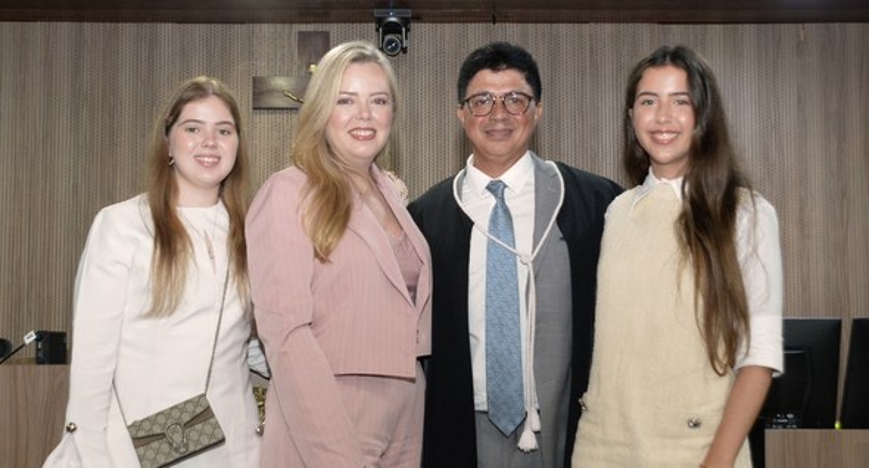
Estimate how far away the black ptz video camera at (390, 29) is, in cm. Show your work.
Edge pixels: (392, 8), (392, 57)
True span: about 27.8 cm
Span in pixels = 57 - 8 = 49 px
Focal length: about 970 px
Distance = focal length * true span / span in pixels = 970 * 27.8 / 49 = 550.3 cm
